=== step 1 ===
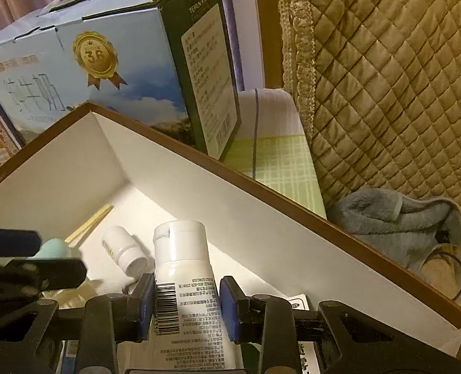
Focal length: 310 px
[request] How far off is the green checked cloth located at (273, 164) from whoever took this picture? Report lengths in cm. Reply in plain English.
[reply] Approximately 35.2 cm.
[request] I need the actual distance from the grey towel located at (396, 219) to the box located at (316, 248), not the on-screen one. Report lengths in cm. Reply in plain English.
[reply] Close to 37.5 cm.
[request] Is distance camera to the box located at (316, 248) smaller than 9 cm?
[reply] No
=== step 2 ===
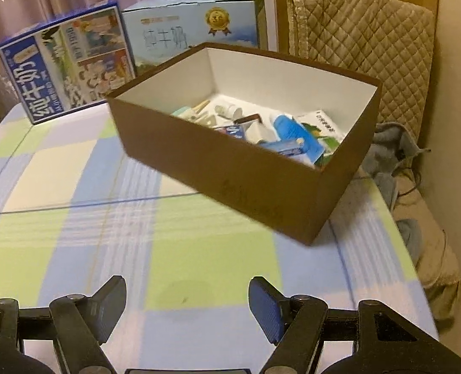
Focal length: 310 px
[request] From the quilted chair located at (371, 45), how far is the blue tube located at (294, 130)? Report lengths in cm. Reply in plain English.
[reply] Straight line: 42.7 cm.
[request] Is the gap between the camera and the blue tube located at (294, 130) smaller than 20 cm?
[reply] No
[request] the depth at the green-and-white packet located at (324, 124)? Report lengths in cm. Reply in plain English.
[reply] It's 48.1 cm away.
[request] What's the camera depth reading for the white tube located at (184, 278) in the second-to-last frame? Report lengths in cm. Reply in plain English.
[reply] About 13.0 cm.
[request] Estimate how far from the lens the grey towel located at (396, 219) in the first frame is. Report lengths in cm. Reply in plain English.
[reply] Depth: 47.0 cm.
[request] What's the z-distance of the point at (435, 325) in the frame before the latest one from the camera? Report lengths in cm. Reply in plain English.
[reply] I'd say 12.6 cm.
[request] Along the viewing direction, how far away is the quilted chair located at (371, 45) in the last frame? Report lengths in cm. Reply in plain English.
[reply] Around 68.8 cm.
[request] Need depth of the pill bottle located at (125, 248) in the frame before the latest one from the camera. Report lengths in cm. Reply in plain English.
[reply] I'd say 27.0 cm.
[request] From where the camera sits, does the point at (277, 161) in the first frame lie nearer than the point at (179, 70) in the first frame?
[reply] No
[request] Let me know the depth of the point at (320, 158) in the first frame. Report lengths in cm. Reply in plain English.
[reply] 44.2 cm.
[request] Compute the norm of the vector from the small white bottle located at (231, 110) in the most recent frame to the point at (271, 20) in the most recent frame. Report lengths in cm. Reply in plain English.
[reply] Somewhere around 34.9 cm.
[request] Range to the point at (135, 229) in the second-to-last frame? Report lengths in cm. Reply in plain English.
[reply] About 30.9 cm.
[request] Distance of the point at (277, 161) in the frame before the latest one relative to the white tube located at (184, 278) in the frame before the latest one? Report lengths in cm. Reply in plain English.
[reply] Close to 24.4 cm.
